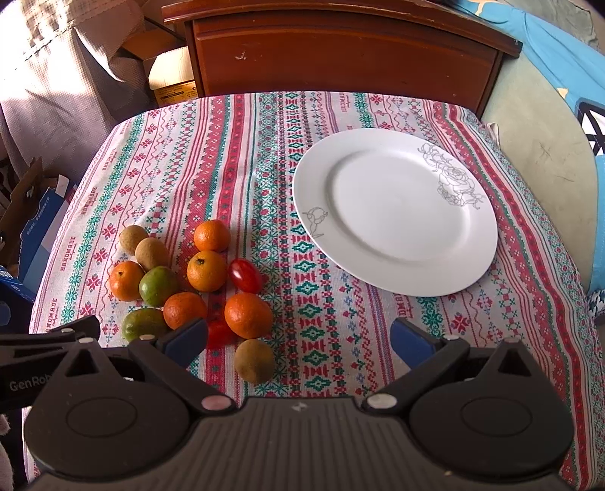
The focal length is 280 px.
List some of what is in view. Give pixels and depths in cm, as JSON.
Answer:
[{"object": "dark wooden cabinet", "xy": [340, 49], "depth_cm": 29.4}, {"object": "white plate", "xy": [480, 241], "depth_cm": 22.0}]

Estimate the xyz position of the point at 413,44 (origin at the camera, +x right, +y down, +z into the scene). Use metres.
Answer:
(0.152, -0.279, 0.274)

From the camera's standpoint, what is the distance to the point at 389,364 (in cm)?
17.8

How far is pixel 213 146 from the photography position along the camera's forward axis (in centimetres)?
30.1

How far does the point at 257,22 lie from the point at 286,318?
0.343 meters

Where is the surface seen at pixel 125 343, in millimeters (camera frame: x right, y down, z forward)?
(-134, 70, 181)

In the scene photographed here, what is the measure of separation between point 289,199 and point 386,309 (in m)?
0.131

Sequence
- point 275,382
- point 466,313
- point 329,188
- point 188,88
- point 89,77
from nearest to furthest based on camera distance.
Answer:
point 275,382, point 466,313, point 329,188, point 89,77, point 188,88

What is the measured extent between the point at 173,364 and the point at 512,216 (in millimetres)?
334

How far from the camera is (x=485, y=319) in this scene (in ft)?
0.631

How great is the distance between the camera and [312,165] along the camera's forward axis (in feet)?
0.856

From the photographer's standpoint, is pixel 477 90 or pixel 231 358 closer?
pixel 231 358

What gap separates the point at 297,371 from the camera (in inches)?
6.96

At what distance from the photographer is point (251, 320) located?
17.1 centimetres

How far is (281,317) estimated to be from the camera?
198 millimetres

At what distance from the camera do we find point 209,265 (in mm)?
194

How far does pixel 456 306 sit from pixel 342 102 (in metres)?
0.291

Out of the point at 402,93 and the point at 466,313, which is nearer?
the point at 466,313
